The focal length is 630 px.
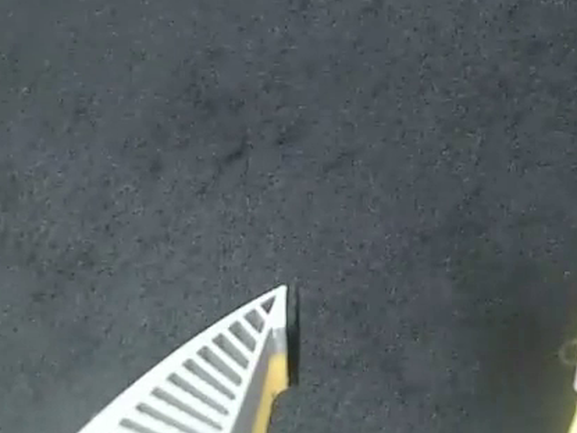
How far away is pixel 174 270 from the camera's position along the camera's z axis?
21.2 cm

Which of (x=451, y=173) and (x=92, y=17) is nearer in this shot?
(x=451, y=173)

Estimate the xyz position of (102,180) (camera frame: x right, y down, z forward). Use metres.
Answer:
(-0.063, -0.012, 0.219)

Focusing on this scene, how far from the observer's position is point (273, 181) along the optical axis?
20.7cm

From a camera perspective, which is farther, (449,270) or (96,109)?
(96,109)

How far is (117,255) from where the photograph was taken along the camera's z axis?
21.6 centimetres

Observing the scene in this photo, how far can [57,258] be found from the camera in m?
0.22

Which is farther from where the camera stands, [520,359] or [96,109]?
[96,109]

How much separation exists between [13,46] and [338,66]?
0.12 m

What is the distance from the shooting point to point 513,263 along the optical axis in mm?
191

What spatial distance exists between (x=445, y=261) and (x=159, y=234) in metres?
0.09

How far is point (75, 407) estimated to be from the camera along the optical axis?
21.6cm

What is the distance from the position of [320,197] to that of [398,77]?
0.05 meters

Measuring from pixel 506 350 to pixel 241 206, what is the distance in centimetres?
9.5

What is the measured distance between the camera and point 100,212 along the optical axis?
0.716 feet

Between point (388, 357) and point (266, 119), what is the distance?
0.283 ft

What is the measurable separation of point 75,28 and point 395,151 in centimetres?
11.8

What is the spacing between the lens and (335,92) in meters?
0.20

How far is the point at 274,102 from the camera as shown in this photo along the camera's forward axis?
0.685 feet

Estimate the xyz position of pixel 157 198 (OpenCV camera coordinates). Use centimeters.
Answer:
(-4.4, -0.6, 21.5)

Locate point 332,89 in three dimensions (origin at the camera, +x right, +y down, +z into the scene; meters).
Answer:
(0.015, -0.041, 0.205)
